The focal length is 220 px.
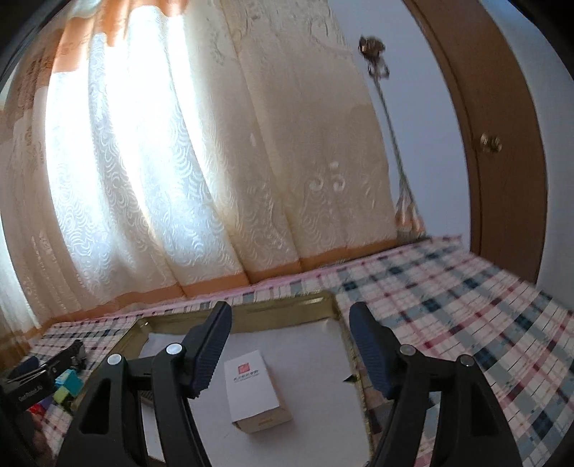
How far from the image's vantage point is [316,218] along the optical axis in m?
0.385

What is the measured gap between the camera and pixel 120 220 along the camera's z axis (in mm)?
334

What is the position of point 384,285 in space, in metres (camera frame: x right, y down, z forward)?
(0.142, 0.057, 0.306)

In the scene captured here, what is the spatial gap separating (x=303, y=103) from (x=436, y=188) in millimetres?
389

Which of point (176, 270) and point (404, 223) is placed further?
point (404, 223)

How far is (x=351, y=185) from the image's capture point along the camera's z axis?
1.213 feet

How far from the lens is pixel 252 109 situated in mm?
307

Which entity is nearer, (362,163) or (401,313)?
(401,313)

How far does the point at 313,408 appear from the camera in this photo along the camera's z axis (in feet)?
0.483

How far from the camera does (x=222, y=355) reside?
237mm

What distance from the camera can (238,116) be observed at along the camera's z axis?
311 millimetres

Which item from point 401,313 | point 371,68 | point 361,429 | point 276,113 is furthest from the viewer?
point 371,68

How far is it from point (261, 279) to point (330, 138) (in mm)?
287

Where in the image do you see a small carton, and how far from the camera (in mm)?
[257,393], 148 mm

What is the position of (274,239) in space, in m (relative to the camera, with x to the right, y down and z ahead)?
(-0.027, -0.015, 0.393)

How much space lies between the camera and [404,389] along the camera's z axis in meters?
0.052

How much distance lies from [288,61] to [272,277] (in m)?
0.398

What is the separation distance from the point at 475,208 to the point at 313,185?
54.4 centimetres
